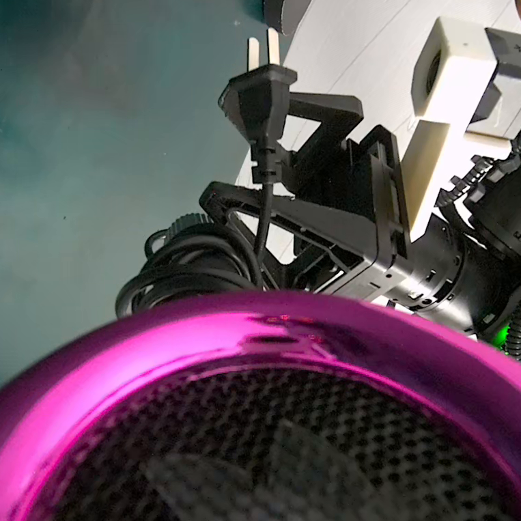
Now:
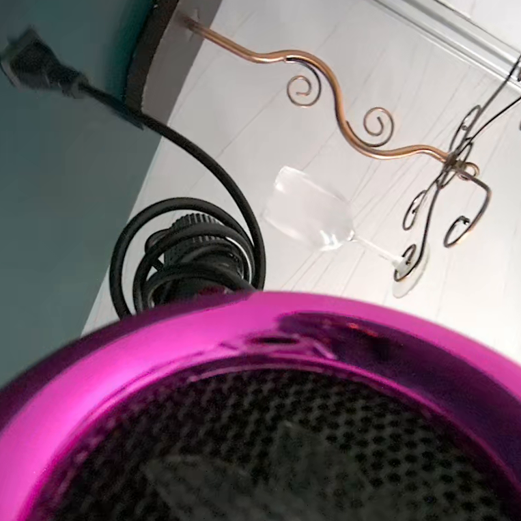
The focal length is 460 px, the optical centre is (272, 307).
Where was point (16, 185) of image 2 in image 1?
[164, 90]
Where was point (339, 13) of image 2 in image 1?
out of view
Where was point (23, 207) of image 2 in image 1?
[168, 118]
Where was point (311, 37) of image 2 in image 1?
out of view
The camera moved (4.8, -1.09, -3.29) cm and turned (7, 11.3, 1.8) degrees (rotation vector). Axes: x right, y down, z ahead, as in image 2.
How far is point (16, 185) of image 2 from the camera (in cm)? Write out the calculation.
Same point in image 1: (164, 90)
Lens distortion: small, but non-square pixels can throw off triangulation
Depth ≈ 31.8 cm
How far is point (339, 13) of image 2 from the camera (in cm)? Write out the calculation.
Same point in image 1: out of view, so can't triangulate
Depth ≈ 64.6 cm
